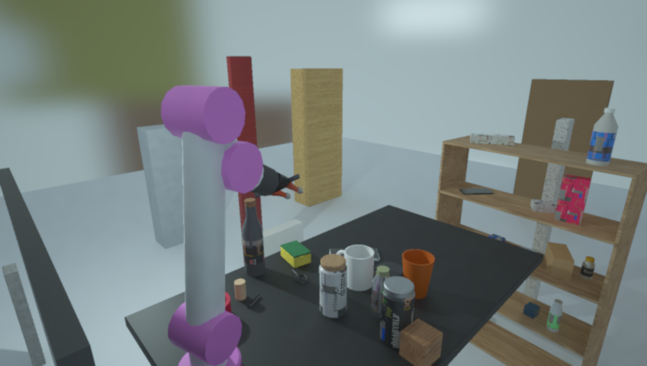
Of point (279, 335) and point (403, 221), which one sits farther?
point (403, 221)

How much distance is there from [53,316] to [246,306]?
69.3 centimetres

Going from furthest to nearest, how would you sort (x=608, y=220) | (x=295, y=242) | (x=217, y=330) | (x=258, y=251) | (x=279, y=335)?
(x=608, y=220), (x=295, y=242), (x=258, y=251), (x=279, y=335), (x=217, y=330)

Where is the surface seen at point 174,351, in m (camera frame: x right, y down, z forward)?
(-0.326, 0.369, 0.788)

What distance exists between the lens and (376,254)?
1.171 metres

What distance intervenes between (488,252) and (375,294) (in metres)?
0.528

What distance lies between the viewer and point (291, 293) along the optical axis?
98.8 centimetres

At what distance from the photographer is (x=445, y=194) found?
5.737ft

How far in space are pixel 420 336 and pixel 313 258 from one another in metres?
0.487

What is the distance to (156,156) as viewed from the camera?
255.6cm

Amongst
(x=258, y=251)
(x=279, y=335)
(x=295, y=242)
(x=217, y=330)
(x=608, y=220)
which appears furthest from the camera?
(x=608, y=220)

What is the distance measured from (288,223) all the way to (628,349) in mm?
1963

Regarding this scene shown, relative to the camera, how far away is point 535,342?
180.3 centimetres

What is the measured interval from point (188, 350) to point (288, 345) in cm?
22.9

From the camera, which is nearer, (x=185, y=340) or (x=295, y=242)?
(x=185, y=340)

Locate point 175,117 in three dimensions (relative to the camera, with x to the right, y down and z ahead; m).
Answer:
(-0.238, -0.106, 0.581)

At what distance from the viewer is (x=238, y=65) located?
2074mm

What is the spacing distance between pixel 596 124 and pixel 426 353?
107.7cm

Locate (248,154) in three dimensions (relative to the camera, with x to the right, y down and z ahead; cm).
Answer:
(-13.5, -5.2, 65.0)

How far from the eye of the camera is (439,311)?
91.0cm

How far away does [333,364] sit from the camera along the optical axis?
2.463 feet

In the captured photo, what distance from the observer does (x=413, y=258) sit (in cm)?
99.4
